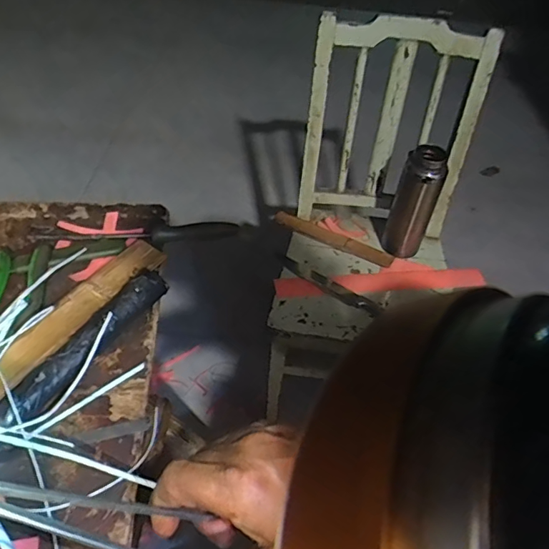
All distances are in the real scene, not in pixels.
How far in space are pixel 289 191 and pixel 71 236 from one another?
1.075 meters

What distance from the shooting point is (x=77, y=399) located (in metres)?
0.459

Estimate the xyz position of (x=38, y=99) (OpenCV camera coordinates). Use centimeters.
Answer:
(-84.8, -62.9, 176.3)

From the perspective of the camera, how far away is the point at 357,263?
91.2 cm

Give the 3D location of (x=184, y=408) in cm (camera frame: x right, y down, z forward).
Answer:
(-20.1, 29.8, 108.8)

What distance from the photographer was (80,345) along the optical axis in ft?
1.518

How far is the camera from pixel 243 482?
0.893 feet

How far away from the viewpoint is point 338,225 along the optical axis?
96.0cm

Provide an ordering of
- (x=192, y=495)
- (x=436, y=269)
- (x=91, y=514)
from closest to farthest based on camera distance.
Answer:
(x=192, y=495)
(x=91, y=514)
(x=436, y=269)

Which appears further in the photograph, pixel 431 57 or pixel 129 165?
pixel 129 165

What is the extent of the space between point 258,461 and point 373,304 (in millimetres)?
586

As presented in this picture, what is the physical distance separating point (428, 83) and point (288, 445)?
0.808m

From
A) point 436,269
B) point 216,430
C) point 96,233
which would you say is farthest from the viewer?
point 216,430

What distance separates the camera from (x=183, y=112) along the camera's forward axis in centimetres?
160.1

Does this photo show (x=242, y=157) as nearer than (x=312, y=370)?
No

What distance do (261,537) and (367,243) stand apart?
2.355 ft

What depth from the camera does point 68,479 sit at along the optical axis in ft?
1.361

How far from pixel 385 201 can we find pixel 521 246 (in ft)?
2.185

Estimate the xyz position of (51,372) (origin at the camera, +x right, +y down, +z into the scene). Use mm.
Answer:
(-204, 89, 449)

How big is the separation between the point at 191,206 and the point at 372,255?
0.832 metres

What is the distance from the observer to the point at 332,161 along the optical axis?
172.4 centimetres

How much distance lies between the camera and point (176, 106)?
1774 mm
